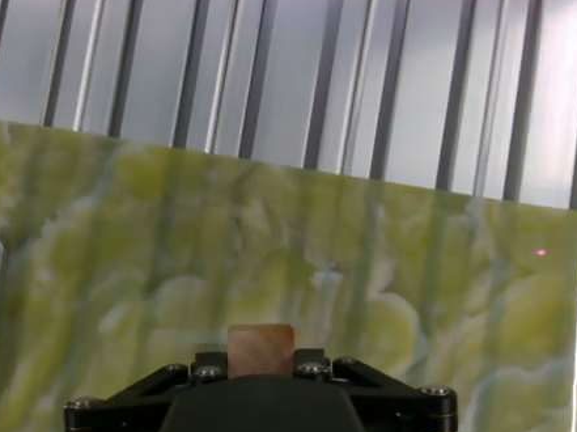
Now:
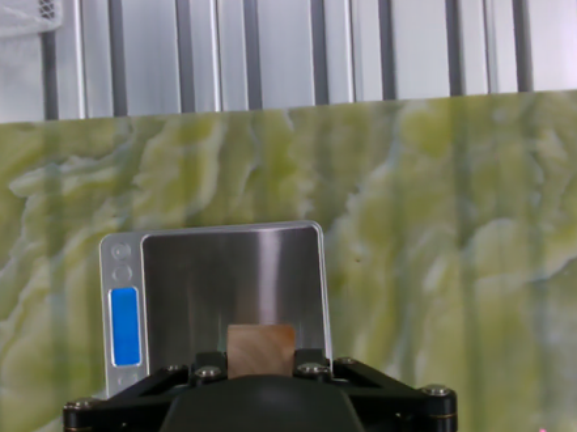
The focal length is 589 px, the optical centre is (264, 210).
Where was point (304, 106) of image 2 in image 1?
[25, 123]
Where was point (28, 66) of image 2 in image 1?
out of view
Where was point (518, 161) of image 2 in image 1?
[222, 224]
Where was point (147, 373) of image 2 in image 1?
out of view
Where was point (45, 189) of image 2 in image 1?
out of view
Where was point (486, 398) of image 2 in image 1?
out of view
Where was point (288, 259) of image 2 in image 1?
out of view
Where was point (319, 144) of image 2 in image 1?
[32, 164]
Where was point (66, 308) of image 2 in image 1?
out of view
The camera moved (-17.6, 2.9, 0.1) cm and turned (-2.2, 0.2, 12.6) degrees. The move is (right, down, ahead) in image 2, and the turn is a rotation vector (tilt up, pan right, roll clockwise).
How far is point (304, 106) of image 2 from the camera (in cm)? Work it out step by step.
Same point in image 1: (25, 123)
Lens distortion: small
Corrected for the turn = (25, 123) rotated by (2.2, -0.2, -12.6) degrees = (6, 155)
Parallax in x = 6 - 304 = -298 px
Pixels from centre = 6 - 264 = -258 px
Depth = (focal length · move right - pixels from centre · move ahead) / parallax = (589 · (-17.6) - (-258) · 0.1) / (-298) = (-10366.4 - (-25.8)) / (-298) = -10340.6 / (-298) = 34.7 cm
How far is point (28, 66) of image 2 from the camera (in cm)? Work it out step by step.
Same point in image 1: out of view, so can't triangulate
Estimated depth ≈ 35.0 cm
